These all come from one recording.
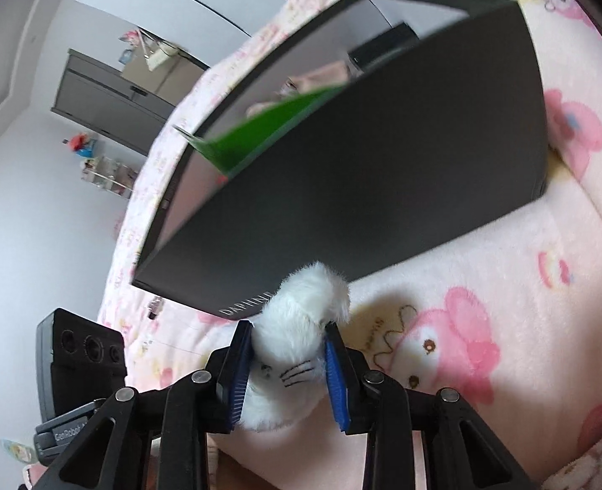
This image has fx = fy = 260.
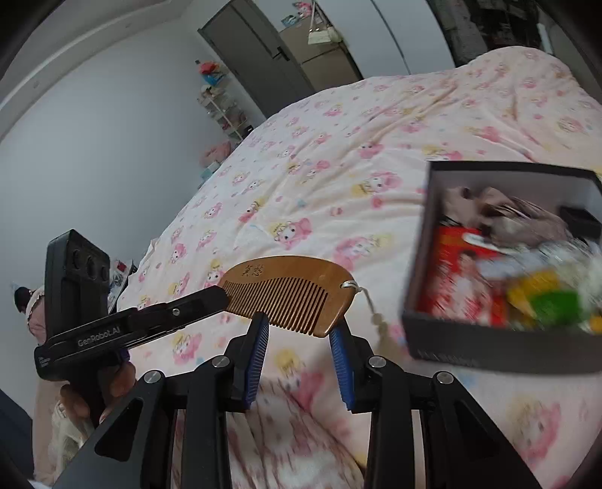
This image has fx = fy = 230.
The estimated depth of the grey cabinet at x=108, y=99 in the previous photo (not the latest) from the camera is 180.7 cm.
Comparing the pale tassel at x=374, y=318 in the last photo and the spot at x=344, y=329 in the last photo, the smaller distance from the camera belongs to the spot at x=344, y=329 in the last photo.
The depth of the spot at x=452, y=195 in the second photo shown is 26.4 cm.
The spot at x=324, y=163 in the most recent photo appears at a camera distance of 54.9 cm.
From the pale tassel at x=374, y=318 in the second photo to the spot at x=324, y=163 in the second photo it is 41.9 cm.
